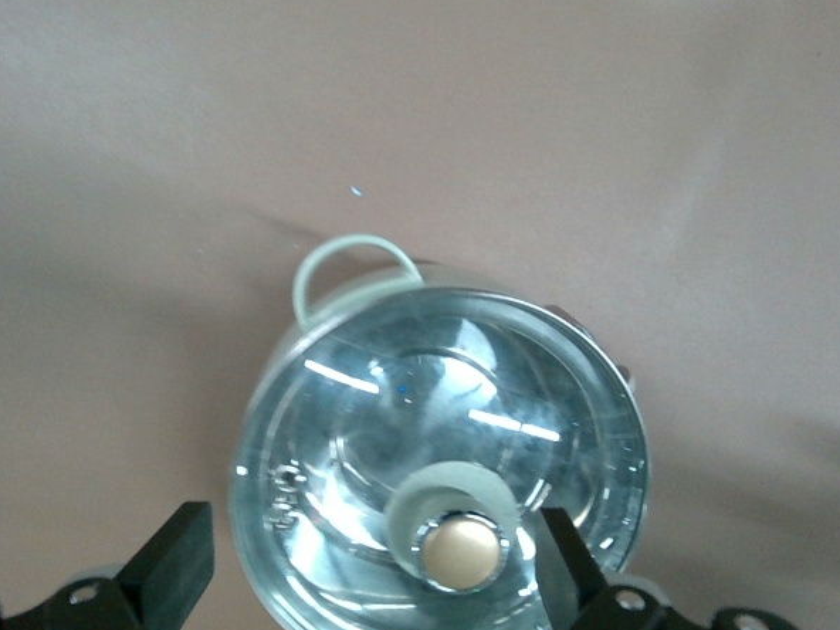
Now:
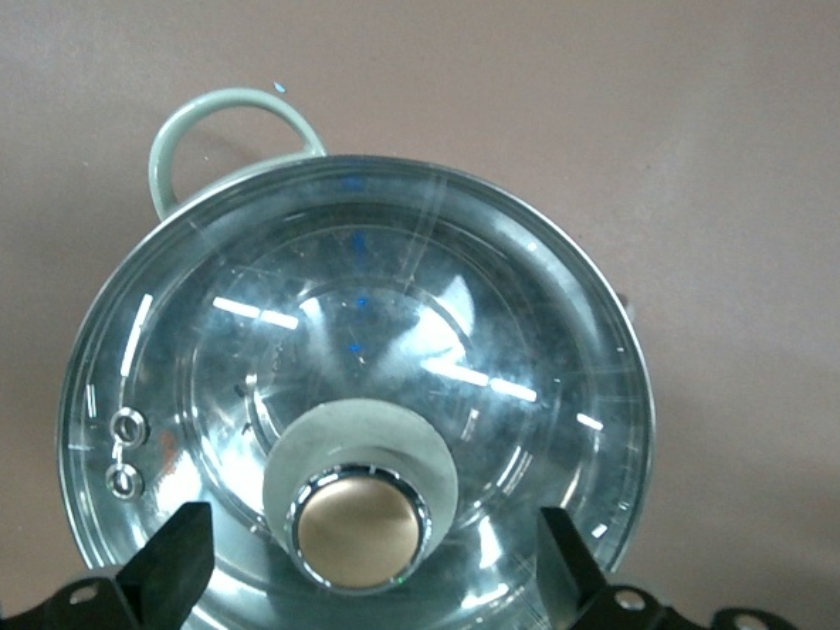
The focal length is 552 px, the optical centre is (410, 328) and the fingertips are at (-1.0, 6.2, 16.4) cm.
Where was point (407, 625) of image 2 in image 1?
[478, 612]
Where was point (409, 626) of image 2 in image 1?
[479, 613]
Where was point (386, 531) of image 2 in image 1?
[479, 552]
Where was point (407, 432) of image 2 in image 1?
[485, 483]
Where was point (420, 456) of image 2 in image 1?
[495, 500]
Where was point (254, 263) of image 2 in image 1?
[356, 347]
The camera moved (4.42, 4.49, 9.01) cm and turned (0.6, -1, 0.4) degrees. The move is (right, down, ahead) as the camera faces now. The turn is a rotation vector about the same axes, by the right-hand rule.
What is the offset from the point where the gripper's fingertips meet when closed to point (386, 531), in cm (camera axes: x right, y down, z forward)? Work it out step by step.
In image 1: (479, 552)
Lens distortion: small
Corrected for the turn = (479, 552) rotated by (-0.6, 1, -0.4) degrees = (491, 559)
Parallax in x = 491 - 386 = 105 px
Pixels from centre = 491 - 410 = 81 px
Depth = (focal length * move right - pixels from centre * move ahead) / parallax = (552 * 4.42 - 81 * 9.01) / 105 = (2439.84 - 729.81) / 105 = 1710.03 / 105 = 16.3 cm
Right of the camera = (x - centre x) * depth / focal length = (386 - 410) * 16.3 / 552 = -0.7 cm
Down from the camera = (y - centre y) * depth / focal length = (531 - 328) * 16.3 / 552 = 6.0 cm
Offset = (right, down, depth) - fingertips = (-0.7, 6.0, 16.3) - (-1.0, 6.2, 16.4) = (0.3, -0.2, -0.1) cm
Would closing now pinch that exact spot? yes
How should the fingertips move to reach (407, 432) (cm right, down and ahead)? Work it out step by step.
In image 1: (485, 483)
Lens distortion: small
Corrected for the turn = (485, 483) rotated by (-0.6, 1, -0.4) degrees = (496, 489)
Parallax in x = 496 - 407 = 89 px
Pixels from centre = 496 - 410 = 86 px
Depth = (focal length * move right - pixels from centre * move ahead) / parallax = (552 * 4.42 - 86 * 9.01) / 89 = (2439.84 - 774.86) / 89 = 1664.98 / 89 = 18.7 cm
Right of the camera = (x - centre x) * depth / focal length = (407 - 410) * 18.7 / 552 = -0.1 cm
Down from the camera = (y - centre y) * depth / focal length = (432 - 328) * 18.7 / 552 = 3.5 cm
Offset = (right, down, depth) - fingertips = (-0.1, 3.5, 18.7) - (-1.0, 6.2, 16.4) = (0.9, -2.7, 2.3) cm
Would closing now pinch that exact spot? no
